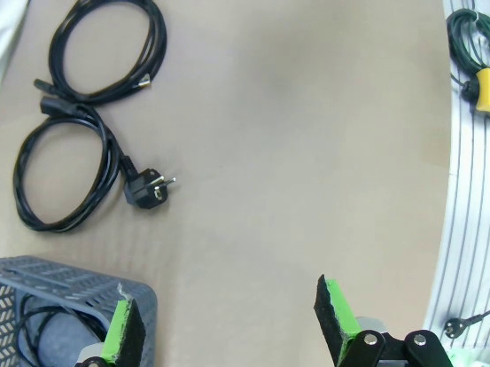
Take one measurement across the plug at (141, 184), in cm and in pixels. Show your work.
Actual span ≈ 4.0 cm
Edge pixels: (132, 205), (149, 169)
Span in pixels = √((149 - 132)² + (205 - 169)²) = 40 px
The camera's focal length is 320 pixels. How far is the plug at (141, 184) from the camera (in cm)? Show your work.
Depth = focal length · actual span / span in pixels = 320 · 4.0 / 40 = 32.0 cm
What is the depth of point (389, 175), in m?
0.310
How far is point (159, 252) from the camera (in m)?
0.331
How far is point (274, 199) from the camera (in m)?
0.321
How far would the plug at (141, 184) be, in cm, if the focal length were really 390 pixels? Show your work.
Depth = focal length · actual span / span in pixels = 390 · 4.0 / 40 = 39.0 cm
